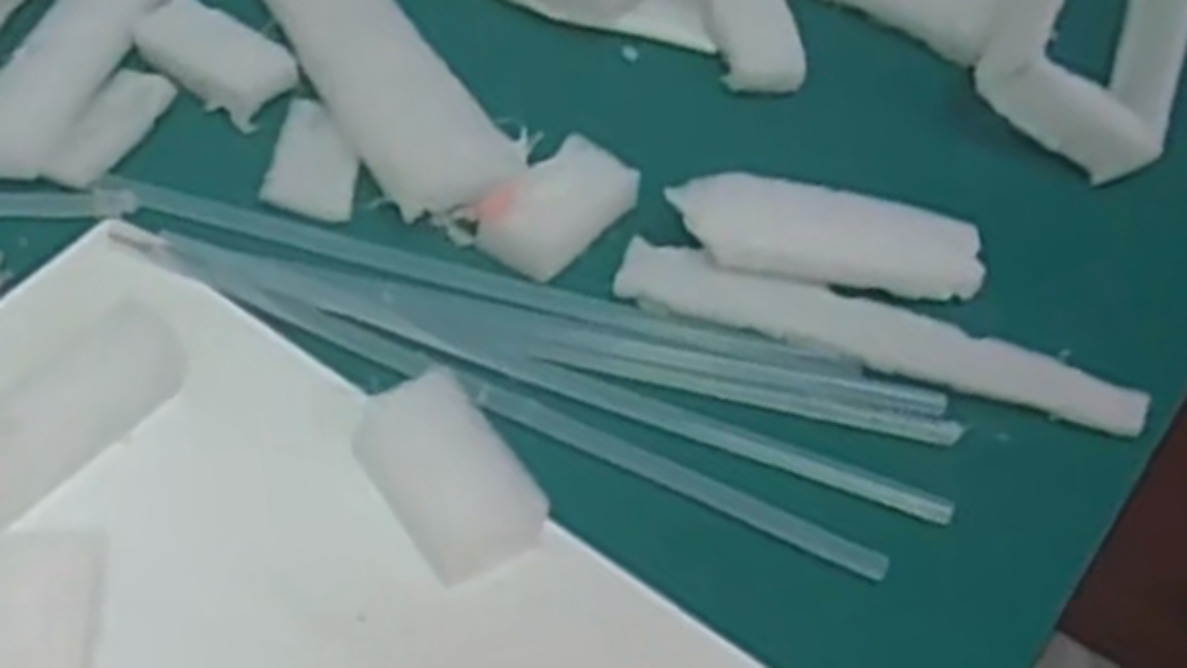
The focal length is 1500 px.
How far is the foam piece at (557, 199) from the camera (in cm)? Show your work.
Edges: (494, 258), (614, 155)
Physical size ≈ 5.5 cm
Apparent size = √((614 - 494)² + (258 - 155)²) = 158 px
Depth = focal length × physical size / apparent size = 1500 × 5.5 / 158 = 52.2 cm
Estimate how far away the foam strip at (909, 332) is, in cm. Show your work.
Edges: (620, 262), (1147, 413)
Physical size ≈ 18.3 cm
Apparent size = √((1147 - 620)² + (413 - 262)²) = 548 px
Depth = focal length × physical size / apparent size = 1500 × 18.3 / 548 = 50.1 cm
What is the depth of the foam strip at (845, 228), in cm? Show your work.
Edges: (673, 206), (982, 261)
Physical size ≈ 10.8 cm
Apparent size = √((982 - 673)² + (261 - 206)²) = 314 px
Depth = focal length × physical size / apparent size = 1500 × 10.8 / 314 = 51.6 cm
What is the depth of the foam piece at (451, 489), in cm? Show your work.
Edges: (390, 389), (507, 561)
Physical size ≈ 6.1 cm
Apparent size = √((507 - 390)² + (561 - 389)²) = 208 px
Depth = focal length × physical size / apparent size = 1500 × 6.1 / 208 = 44.0 cm
